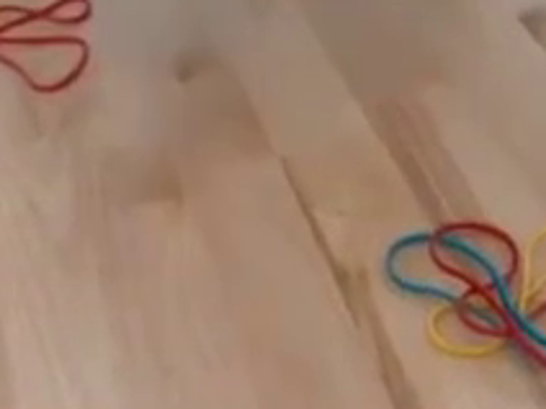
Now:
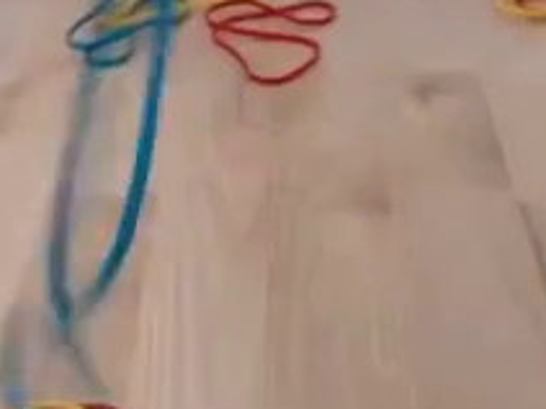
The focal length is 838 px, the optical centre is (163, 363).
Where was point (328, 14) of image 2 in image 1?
[84, 8]
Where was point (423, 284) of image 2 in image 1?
[222, 252]
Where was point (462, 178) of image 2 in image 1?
[231, 150]
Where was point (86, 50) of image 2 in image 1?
out of view
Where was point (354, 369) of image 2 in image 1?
[186, 337]
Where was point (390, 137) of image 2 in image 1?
[166, 123]
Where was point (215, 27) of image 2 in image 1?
out of view
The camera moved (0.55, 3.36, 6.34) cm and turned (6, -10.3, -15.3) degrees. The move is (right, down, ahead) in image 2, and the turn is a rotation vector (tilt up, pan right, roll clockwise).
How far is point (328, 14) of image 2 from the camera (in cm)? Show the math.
Match in image 1: (84, 8)
Lens distortion: small
With the camera's turn undone = (84, 8) rotated by (-6, 10.3, 15.3) degrees = (316, 116)
Parallax in y = 116 - 14 = 102 px
Pixels from centre = 116 - 363 = -247 px
Depth = (focal length * move down - pixels from centre * move ahead) / parallax = (838 * 3.36 - (-247) * 6.34) / 102 = (2815.68 - (-1565.98)) / 102 = 4381.66 / 102 = 43.0 cm
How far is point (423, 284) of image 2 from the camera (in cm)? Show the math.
Match in image 1: (222, 252)
Lens distortion: small
With the camera's turn undone = (222, 252) rotated by (-6, 10.3, 15.3) degrees = (391, 378)
Parallax in y = 378 - 284 = 94 px
Pixels from centre = 378 - 363 = 15 px
Depth = (focal length * move down - pixels from centre * move ahead) / parallax = (838 * 3.36 - 15 * 6.34) / 94 = (2815.68 - 95.1) / 94 = 2720.58 / 94 = 28.9 cm
